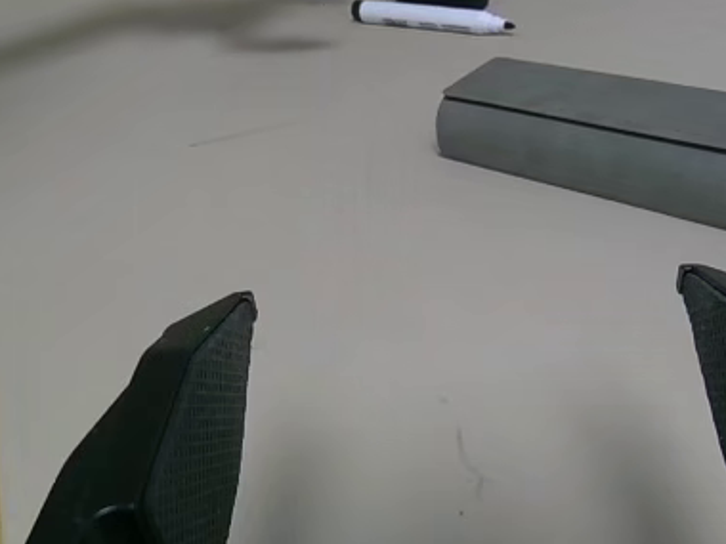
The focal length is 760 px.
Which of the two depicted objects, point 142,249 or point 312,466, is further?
point 142,249

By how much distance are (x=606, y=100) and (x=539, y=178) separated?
39mm

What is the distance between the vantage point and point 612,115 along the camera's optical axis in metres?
0.271

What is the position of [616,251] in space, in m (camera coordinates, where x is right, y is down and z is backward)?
(0.089, -0.007, -0.258)

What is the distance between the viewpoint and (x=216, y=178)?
13.14 inches

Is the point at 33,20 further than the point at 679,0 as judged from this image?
Yes

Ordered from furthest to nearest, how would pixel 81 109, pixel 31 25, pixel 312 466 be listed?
pixel 31 25 → pixel 81 109 → pixel 312 466

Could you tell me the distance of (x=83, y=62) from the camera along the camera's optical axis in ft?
1.596

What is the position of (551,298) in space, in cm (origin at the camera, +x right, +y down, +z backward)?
(6.2, 0.9, -24.3)

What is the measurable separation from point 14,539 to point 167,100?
275 millimetres

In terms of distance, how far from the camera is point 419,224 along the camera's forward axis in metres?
0.286

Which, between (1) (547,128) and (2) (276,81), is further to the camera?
(2) (276,81)

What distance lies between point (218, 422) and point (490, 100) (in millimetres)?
218

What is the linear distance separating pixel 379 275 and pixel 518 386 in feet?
0.229

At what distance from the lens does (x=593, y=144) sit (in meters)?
0.271

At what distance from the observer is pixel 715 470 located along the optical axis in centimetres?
18.5

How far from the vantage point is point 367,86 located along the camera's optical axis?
39.7 centimetres

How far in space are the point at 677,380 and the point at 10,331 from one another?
8.51 inches

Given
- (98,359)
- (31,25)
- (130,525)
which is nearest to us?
(130,525)

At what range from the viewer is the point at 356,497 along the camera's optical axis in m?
0.191

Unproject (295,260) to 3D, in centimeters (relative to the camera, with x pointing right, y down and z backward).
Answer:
(-2.4, -0.4, -27.6)

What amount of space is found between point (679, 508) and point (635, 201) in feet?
0.425

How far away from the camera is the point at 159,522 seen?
0.085 meters
